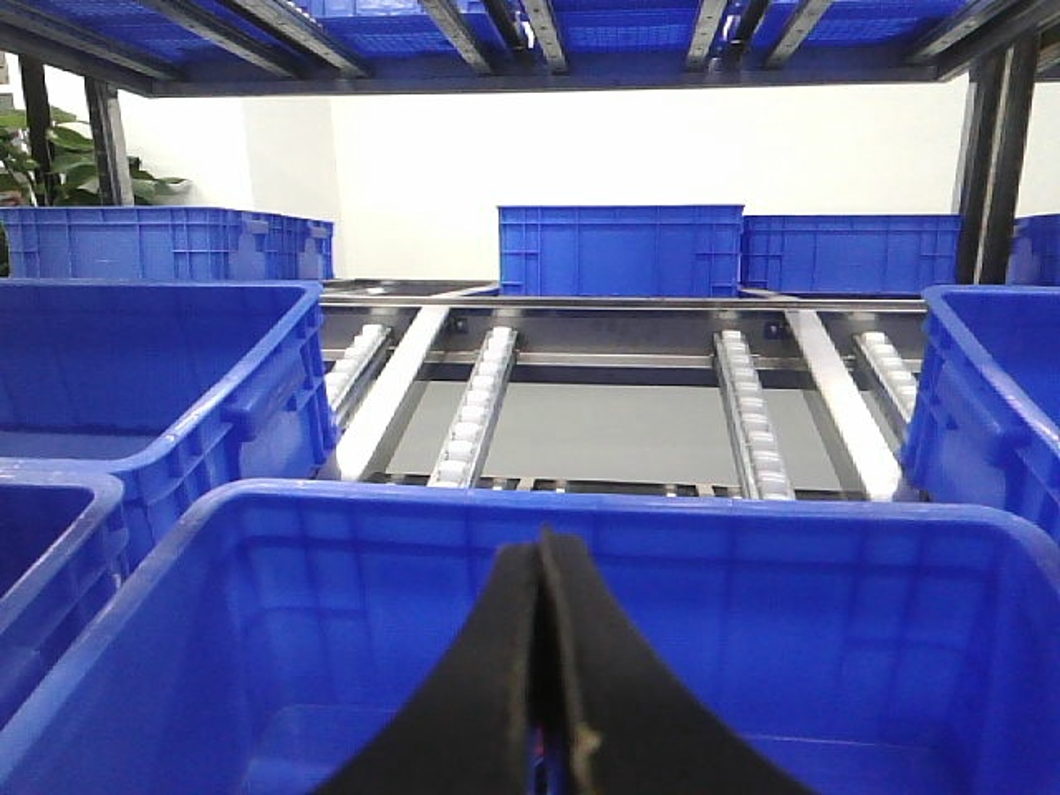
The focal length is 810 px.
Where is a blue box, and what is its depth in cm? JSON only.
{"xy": [183, 390], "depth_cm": 80.8}
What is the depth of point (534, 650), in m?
0.088
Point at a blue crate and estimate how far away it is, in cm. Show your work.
Position in the image: (557, 249)
Endpoints: (501, 250), (739, 250)
Size in pixels = 739 − 501 = 238 px
Real size ≈ 42.1 cm
Distance from the camera = focal length × real size ÷ size in pixels = 810 × 42.1 ÷ 238 = 143.3 cm
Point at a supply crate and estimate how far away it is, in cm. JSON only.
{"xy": [870, 255], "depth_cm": 171.7}
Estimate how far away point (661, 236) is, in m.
1.441
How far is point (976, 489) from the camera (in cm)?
58.7
